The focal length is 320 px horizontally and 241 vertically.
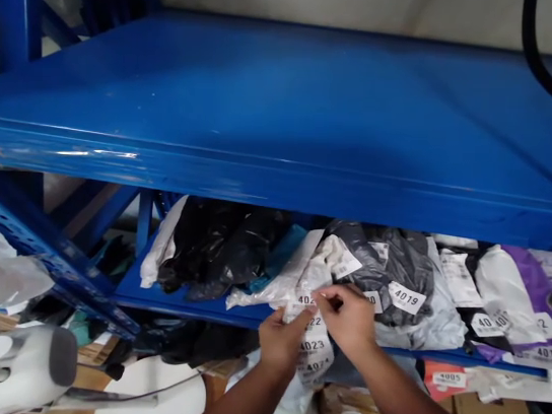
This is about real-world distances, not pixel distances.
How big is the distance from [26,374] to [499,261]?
0.669 meters

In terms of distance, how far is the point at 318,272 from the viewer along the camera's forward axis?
0.539 metres

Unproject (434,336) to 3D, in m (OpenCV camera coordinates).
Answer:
(0.229, 0.245, 0.493)

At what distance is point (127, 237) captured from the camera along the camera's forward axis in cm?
97.2

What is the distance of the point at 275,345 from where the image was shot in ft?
1.479

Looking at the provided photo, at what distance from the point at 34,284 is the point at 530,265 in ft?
2.740

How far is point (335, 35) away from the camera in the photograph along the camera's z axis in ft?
1.384

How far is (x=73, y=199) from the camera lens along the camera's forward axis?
531mm

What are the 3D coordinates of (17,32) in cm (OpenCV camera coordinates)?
(-22.8, -20.3, 26.0)

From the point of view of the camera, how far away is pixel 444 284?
0.540 m

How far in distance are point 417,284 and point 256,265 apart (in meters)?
0.265

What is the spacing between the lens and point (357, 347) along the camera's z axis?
0.433 m

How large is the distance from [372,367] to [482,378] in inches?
21.42

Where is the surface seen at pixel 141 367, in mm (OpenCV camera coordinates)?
(-496, 778, 1254)

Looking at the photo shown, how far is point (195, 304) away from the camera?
590 millimetres

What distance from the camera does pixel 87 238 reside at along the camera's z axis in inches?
19.70

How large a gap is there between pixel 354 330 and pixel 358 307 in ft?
0.127
